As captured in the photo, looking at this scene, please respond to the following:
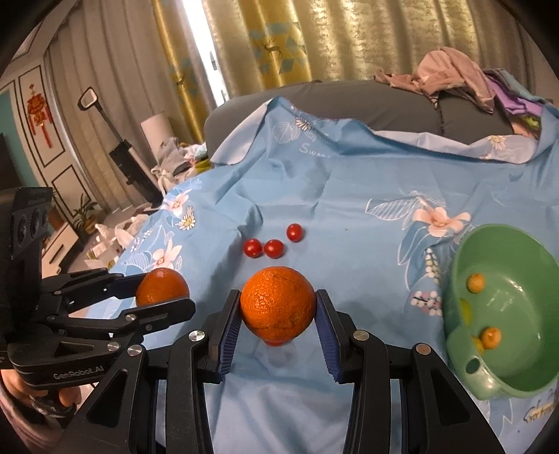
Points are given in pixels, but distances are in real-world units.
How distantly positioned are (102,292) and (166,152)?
719mm

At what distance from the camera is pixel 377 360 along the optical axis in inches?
2.38

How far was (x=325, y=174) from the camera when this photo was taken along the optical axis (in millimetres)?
442

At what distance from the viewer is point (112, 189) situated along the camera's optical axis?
1.60 metres

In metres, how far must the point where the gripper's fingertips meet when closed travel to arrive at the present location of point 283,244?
0.21

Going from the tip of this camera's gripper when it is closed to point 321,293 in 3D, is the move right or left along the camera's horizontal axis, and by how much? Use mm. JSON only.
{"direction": "right", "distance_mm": 22}

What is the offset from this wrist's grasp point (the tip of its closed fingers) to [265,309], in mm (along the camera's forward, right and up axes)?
(-31, -7, 3)

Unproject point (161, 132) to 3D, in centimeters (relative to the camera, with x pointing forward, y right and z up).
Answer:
(94.5, -63.8, 58.3)

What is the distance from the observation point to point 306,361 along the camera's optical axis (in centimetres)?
19.6

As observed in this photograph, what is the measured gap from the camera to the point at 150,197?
129.3cm

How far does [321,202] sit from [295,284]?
0.845ft

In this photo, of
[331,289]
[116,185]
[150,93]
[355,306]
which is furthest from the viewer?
[116,185]

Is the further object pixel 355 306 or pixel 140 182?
pixel 140 182

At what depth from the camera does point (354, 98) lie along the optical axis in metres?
0.47

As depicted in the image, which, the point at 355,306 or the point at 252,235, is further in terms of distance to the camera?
the point at 252,235

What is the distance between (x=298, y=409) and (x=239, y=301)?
0.402 ft

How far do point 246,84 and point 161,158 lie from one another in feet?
1.87

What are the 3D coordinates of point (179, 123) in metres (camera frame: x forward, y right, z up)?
(1.082, -0.610, 0.711)

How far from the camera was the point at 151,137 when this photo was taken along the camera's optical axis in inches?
36.85

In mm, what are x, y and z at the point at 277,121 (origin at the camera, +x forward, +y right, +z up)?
(547, -1, 336)

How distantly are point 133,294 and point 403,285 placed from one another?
0.29m

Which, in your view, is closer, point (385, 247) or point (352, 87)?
point (385, 247)

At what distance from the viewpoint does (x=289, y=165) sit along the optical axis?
0.51m

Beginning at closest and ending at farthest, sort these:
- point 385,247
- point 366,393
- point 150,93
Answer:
1. point 366,393
2. point 385,247
3. point 150,93

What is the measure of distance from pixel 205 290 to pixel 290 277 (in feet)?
0.62

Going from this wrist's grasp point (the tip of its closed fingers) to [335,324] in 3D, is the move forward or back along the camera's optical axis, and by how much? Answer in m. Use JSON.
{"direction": "back", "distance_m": 0.045}

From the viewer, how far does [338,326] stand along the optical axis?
83 mm
